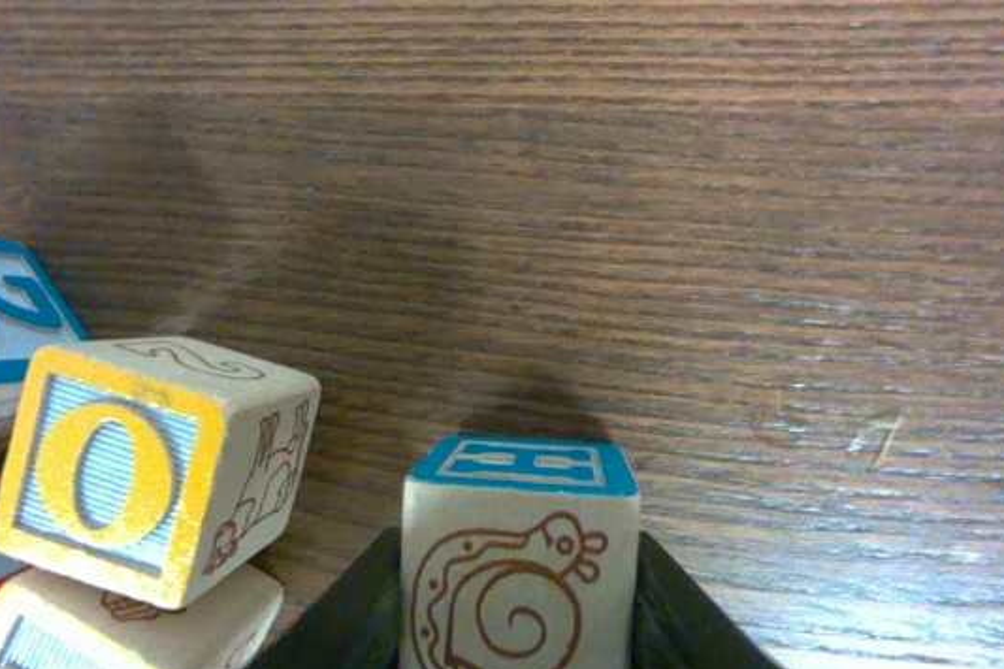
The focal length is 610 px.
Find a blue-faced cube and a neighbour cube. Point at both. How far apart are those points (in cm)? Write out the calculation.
Blue-faced cube: pixel (520, 528), depth ≈ 7.8 cm
Neighbour cube: pixel (164, 423), depth ≈ 8.2 cm
Gap in the image plane ≈ 5.0 cm
Depth gap = 8.2 − 7.8 = 0.4 cm
Total distance = √(gap in the image plane² + depth gap²) = √(5.0² + 0.4²) = 5.0 cm
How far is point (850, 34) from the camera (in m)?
0.101
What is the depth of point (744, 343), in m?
0.105
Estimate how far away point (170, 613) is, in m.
0.090
